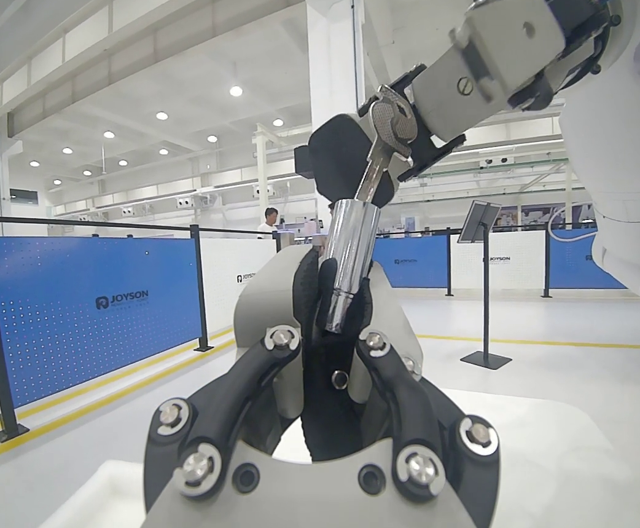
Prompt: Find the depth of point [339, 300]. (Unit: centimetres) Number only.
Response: 11.3

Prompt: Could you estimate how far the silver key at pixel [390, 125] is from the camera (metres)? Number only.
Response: 0.158

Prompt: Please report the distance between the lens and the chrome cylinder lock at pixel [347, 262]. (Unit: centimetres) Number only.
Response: 11.6

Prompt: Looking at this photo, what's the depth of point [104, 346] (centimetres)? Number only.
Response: 194.0

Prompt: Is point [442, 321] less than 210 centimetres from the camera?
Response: No

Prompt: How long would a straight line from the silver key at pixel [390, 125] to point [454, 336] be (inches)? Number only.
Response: 123.5

